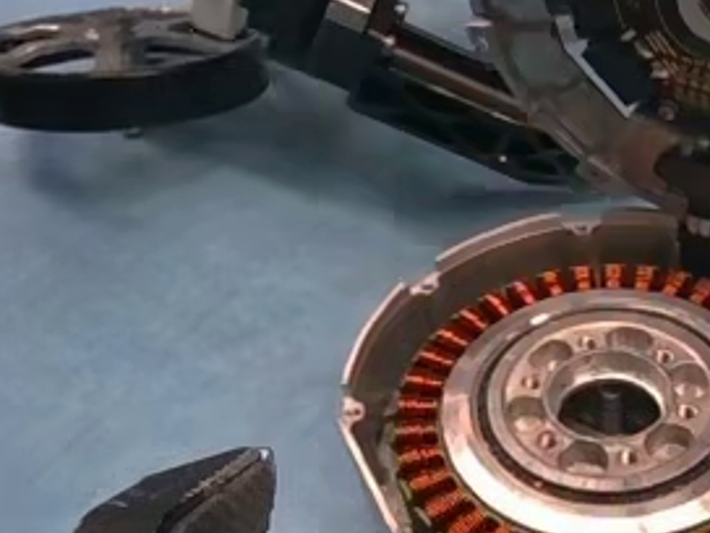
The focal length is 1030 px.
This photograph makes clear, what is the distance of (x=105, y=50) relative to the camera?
1.022ft

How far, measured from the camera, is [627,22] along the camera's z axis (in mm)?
186

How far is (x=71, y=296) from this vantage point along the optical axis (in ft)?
0.893

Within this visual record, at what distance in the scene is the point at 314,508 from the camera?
209 mm

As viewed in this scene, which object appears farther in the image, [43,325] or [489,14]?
[43,325]

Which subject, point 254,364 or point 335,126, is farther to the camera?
point 335,126

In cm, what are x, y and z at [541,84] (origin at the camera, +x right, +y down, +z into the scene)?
(3.7, -3.5, 20.2)

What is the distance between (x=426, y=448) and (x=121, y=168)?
161 mm

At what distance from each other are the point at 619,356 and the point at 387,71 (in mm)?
110

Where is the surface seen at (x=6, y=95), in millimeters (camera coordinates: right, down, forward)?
(-94, -46, 298)

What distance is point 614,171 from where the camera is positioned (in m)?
0.206

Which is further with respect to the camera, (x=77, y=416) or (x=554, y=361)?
(x=77, y=416)

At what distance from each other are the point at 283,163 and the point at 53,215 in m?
0.065

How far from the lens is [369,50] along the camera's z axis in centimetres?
26.4

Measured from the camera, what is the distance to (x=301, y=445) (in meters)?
0.222

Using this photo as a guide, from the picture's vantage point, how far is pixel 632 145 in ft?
0.657

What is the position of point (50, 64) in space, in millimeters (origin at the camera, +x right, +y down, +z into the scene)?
(-87, -58, 315)

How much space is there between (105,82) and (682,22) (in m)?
0.171

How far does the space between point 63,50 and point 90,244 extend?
2.57 inches

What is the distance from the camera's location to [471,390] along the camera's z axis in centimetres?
19.0

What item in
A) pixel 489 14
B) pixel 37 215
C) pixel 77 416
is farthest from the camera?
pixel 37 215

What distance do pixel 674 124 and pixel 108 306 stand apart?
147 millimetres

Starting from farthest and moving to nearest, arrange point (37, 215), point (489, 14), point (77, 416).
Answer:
1. point (37, 215)
2. point (77, 416)
3. point (489, 14)
